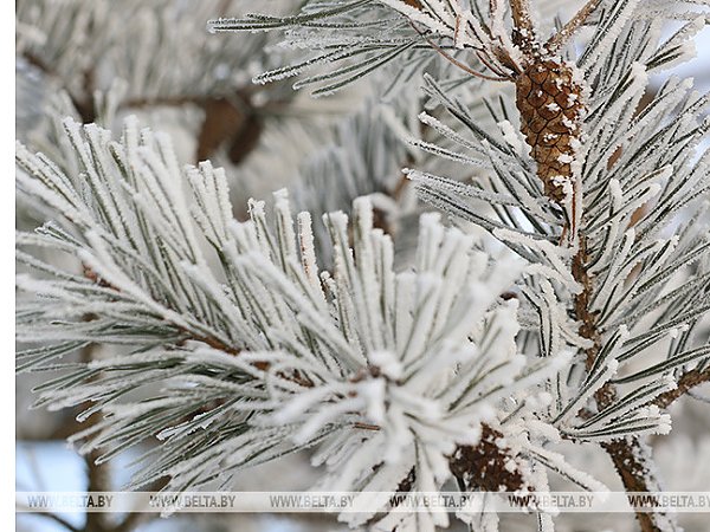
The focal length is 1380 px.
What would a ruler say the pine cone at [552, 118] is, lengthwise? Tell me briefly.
Around 46 millimeters, longest side.

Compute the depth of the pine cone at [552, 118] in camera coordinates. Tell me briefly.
440 millimeters.

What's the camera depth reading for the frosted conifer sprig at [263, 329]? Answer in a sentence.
Its depth is about 408 millimeters.

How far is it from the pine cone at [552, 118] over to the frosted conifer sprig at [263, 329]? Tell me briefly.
Approximately 114 millimeters.

